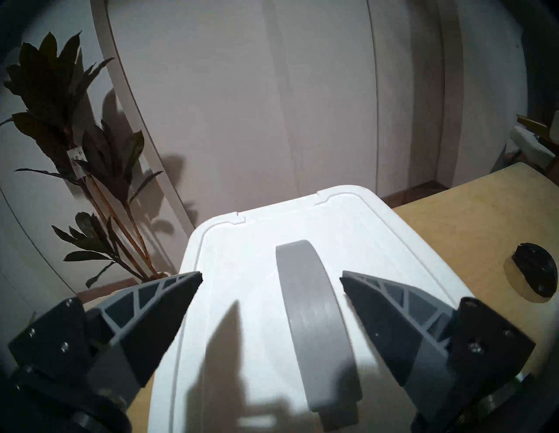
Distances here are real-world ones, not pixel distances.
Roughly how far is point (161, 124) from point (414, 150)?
1823 millimetres

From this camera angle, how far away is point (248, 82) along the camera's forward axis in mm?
1118

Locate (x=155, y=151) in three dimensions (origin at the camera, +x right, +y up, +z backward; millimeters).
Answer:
(-701, 372, -1174)

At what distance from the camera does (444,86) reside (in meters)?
1.368

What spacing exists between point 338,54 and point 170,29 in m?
0.868

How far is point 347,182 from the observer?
1.378 metres

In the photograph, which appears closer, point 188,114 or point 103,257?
point 103,257

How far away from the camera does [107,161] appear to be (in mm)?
872

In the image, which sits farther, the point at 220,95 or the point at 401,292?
the point at 220,95

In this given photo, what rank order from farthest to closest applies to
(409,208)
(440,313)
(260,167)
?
(260,167) > (409,208) > (440,313)

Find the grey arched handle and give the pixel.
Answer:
[315,317]

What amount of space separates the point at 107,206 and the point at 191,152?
55.5 cm

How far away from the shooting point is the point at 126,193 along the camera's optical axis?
0.954 meters

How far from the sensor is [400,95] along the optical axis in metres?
1.347

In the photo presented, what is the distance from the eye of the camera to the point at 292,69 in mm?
972

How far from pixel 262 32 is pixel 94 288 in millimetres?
2259

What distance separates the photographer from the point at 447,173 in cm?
163.5

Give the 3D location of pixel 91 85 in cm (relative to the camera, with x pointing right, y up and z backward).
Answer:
(-85.3, 59.8, -77.6)
